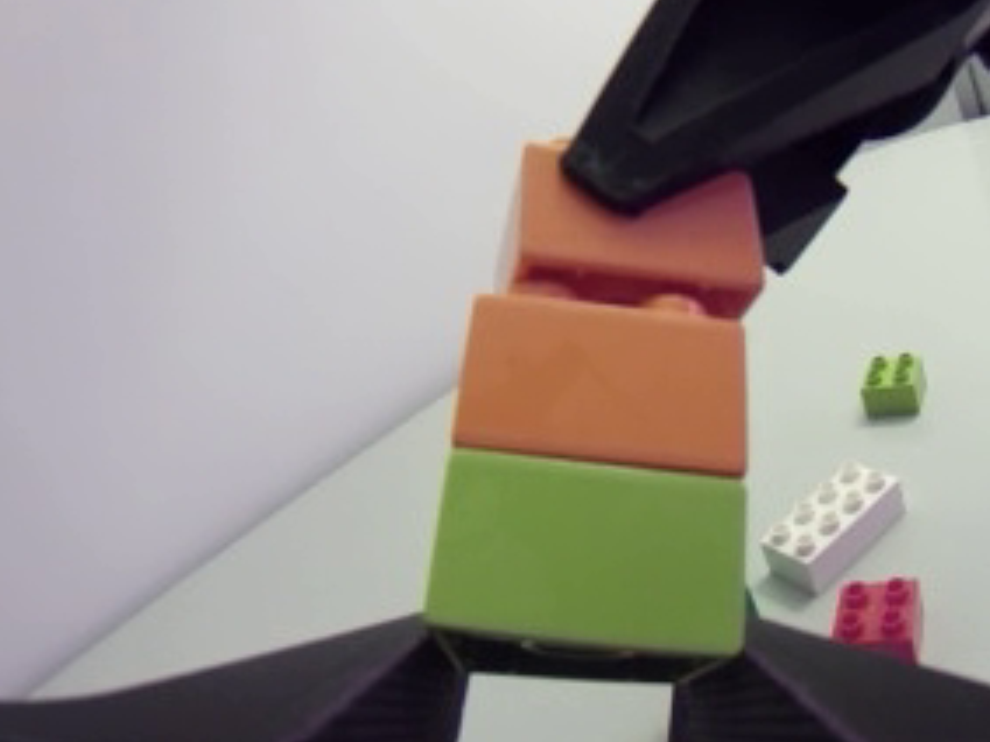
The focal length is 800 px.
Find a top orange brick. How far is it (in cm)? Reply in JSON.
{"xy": [638, 229], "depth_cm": 9.7}
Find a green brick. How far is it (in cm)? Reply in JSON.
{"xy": [589, 554], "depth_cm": 8.1}
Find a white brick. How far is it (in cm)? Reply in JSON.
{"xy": [823, 519], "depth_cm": 33.1}
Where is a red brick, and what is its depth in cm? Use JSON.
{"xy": [872, 617], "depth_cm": 27.4}
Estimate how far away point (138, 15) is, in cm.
54.0
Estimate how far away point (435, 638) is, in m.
0.09
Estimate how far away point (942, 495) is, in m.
0.34
